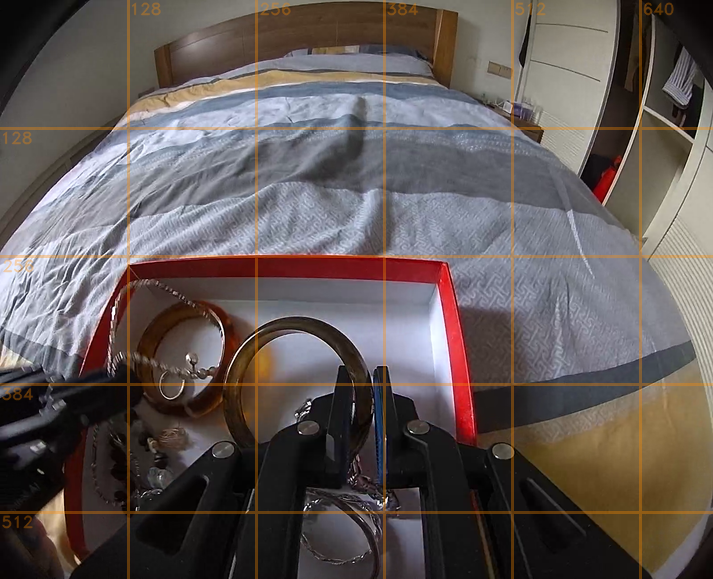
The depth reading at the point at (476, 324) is 6.0 inches.
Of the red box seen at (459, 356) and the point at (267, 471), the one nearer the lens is the point at (267, 471).
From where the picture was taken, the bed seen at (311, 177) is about 9.2 inches away.
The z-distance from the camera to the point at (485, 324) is 6.0 inches.
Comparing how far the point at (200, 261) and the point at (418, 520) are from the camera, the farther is the point at (200, 261).
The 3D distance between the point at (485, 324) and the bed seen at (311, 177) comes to 7.7 inches.
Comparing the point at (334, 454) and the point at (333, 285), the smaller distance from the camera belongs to the point at (334, 454).
